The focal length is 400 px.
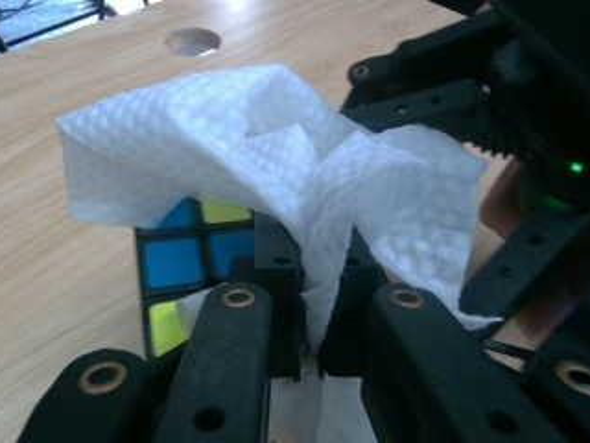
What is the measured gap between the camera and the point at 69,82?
11.66 inches

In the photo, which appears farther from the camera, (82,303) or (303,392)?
(82,303)

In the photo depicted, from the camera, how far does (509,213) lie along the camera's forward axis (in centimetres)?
15.5

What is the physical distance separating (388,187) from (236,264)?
0.038 metres

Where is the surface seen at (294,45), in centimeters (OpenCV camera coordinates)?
(-0.1, -15.8, 36.0)

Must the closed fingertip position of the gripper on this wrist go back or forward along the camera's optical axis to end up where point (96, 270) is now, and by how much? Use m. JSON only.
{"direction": "forward", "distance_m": 0.087}

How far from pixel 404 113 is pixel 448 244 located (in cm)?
5.3

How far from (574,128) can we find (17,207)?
25.7 centimetres

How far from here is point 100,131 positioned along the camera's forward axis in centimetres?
9.4

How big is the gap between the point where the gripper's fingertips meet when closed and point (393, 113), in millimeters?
54

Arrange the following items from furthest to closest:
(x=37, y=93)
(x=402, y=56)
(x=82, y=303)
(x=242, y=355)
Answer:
(x=37, y=93)
(x=82, y=303)
(x=402, y=56)
(x=242, y=355)

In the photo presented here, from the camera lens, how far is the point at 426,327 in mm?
66

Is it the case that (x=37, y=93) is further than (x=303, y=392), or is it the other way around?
(x=37, y=93)

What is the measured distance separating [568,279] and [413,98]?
0.066m

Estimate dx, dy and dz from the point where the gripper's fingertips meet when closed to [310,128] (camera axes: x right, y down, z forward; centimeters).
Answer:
(0.4, -3.1, -1.3)

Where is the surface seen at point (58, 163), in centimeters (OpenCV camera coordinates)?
(-15.2, -3.7, 24.4)

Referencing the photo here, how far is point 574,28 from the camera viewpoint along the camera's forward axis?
97 mm

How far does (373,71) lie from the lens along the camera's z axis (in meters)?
0.139

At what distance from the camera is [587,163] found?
0.099 m

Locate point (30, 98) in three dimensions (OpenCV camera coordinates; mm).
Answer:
(-196, -91, 280)

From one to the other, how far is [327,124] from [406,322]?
5.4cm

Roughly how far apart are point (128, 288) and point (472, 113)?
16.9cm

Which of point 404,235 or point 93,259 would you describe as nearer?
point 404,235

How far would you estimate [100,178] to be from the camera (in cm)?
10.5

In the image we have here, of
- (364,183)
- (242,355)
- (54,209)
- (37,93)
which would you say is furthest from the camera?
(37,93)

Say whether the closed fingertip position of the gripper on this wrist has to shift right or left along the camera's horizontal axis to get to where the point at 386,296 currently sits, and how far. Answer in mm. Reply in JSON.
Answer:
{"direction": "right", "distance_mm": 17}

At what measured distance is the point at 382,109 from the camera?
0.434 ft
